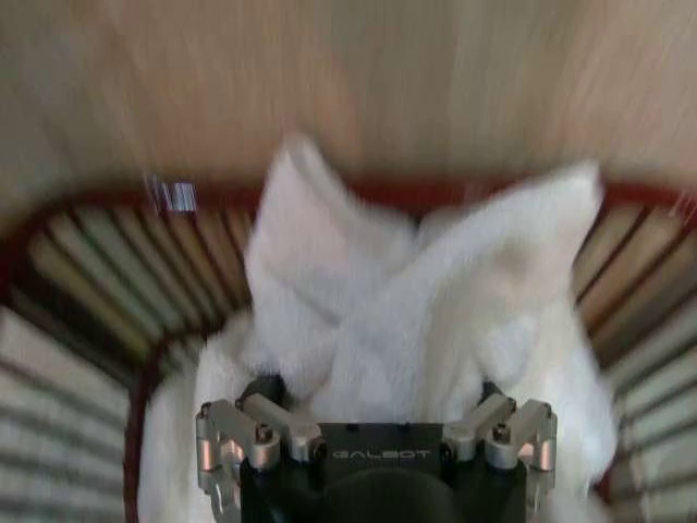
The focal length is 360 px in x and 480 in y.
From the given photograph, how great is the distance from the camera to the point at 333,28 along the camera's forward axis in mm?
164

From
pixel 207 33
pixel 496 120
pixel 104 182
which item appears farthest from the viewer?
pixel 104 182

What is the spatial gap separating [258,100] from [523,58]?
0.134m

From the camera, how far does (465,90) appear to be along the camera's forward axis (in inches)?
7.10

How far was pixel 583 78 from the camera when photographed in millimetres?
175

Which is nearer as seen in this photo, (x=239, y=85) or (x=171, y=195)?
(x=239, y=85)

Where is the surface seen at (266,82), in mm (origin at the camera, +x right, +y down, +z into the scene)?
(-43, -72, 181)

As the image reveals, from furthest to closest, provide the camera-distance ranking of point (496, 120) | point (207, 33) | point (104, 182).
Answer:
1. point (104, 182)
2. point (496, 120)
3. point (207, 33)

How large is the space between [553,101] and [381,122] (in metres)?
0.089

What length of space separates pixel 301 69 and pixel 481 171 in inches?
4.39

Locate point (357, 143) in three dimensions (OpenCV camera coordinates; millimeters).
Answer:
(4, -53, 200)

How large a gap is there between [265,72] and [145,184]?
0.099m

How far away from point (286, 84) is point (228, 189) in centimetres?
6.6

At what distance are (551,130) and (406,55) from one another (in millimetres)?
88

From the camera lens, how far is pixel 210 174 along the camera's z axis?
0.216 m

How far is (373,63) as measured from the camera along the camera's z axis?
0.568ft

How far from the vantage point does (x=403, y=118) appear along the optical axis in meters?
0.190

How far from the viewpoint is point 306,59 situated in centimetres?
17.3

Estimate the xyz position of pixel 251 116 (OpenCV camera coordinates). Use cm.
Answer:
(-5.4, -6.2, 19.3)

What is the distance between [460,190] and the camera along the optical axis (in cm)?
20.0

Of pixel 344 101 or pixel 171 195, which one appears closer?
pixel 344 101

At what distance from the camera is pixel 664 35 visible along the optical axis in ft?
0.530

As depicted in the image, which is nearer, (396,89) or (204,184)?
(396,89)
